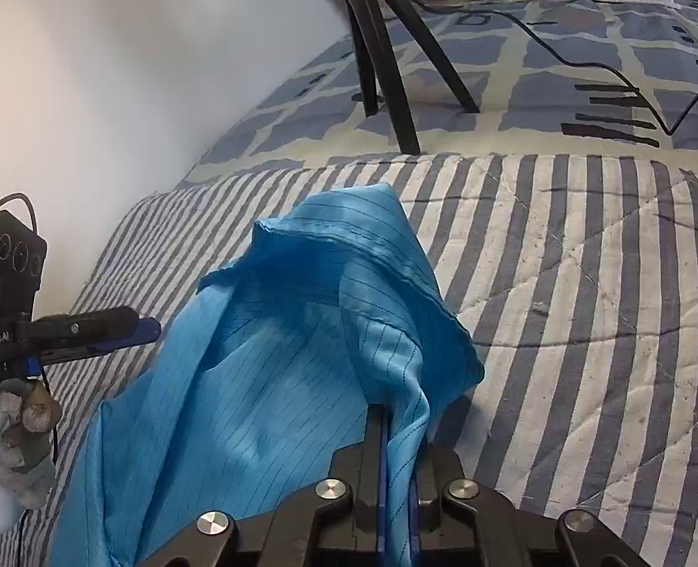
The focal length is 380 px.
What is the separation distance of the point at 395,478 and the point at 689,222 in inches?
8.65

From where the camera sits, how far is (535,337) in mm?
166

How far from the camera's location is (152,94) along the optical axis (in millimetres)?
505

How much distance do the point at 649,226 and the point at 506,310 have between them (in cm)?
10.6

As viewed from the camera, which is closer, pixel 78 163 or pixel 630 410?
pixel 630 410

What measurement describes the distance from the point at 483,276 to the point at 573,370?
7.3 cm

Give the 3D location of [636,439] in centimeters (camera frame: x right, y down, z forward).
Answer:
(12.0, 6.5, 11.6)

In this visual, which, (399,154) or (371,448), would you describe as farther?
(399,154)

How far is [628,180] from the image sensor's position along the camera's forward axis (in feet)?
0.630

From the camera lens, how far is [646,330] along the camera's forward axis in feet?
0.459

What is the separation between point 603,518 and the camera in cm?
10.5

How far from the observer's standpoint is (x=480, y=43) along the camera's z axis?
42.4cm

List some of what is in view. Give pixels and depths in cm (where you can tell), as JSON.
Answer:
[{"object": "striped quilt", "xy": [630, 281], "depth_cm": 15.7}, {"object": "blue-and-cream checked bedspread", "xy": [528, 83], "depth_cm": 31.8}, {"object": "cable", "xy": [603, 66]}, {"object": "bright blue garment", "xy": [286, 356]}, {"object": "black tripod", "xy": [384, 54], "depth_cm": 24.7}]

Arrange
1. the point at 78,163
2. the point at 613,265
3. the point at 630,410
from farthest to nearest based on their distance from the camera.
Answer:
1. the point at 78,163
2. the point at 613,265
3. the point at 630,410

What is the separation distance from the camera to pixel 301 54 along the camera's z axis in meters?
0.712

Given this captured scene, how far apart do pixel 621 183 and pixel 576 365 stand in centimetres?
13.4

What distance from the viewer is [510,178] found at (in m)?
0.235

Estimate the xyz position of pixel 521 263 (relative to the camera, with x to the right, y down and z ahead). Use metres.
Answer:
(0.094, -0.012, 0.194)
